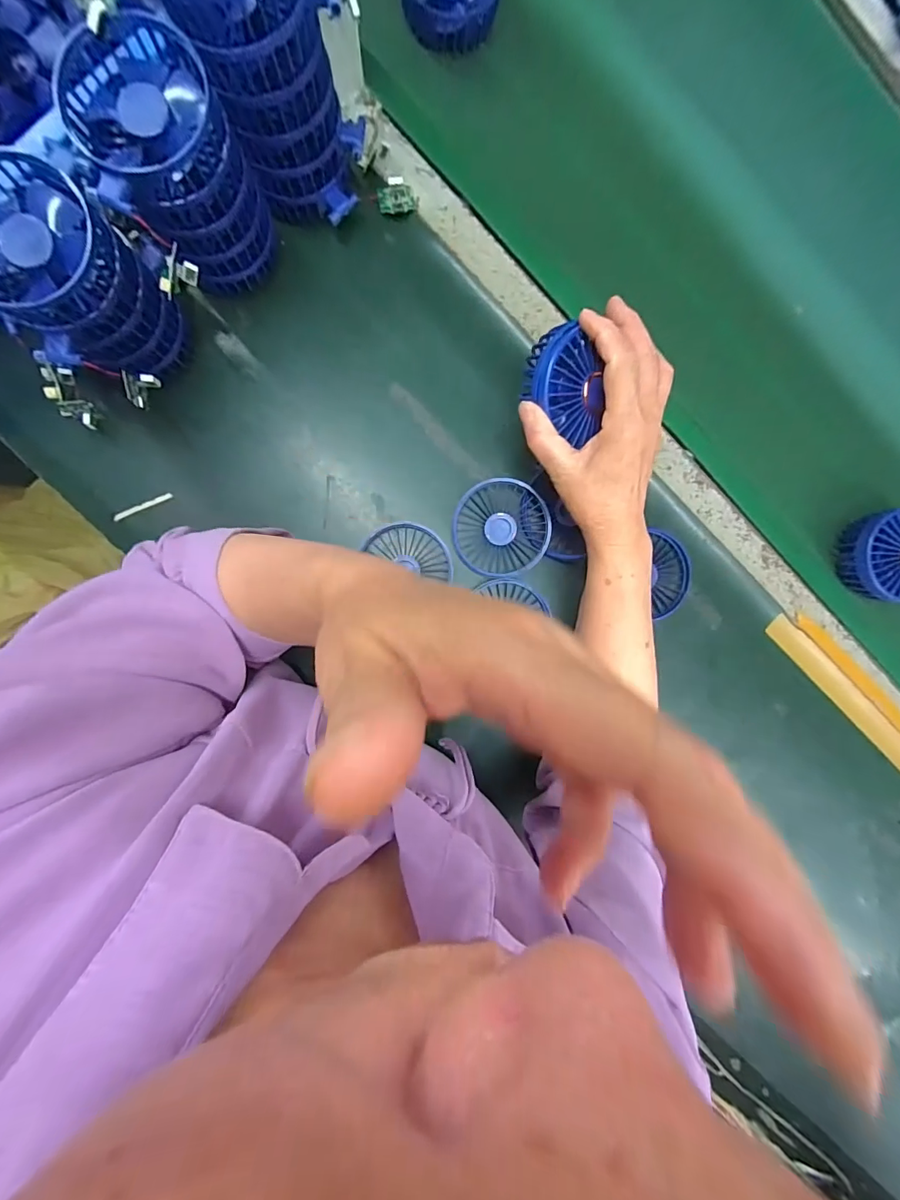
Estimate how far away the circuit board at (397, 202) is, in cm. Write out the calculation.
Edge pixels: (377, 200), (416, 200)
Actual size: about 3.5 cm
Size in pixels = 416 - 377 = 39 px
Focal length: about 440 px
Depth = focal length * actual size / size in pixels = 440 * 3.5 / 39 = 39.5 cm
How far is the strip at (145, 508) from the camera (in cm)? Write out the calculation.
Edge pixels: (112, 519), (173, 494)
Actual size: about 5.9 cm
Size in pixels = sqrt((173 - 112)^2 + (519 - 494)^2) = 66 px
Depth = focal length * actual size / size in pixels = 440 * 5.9 / 66 = 39.3 cm
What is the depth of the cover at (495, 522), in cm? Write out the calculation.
Edge pixels: (451, 528), (552, 528)
Actual size: about 9.3 cm
Size in pixels = 552 - 451 = 101 px
Depth = focal length * actual size / size in pixels = 440 * 9.3 / 101 = 40.5 cm
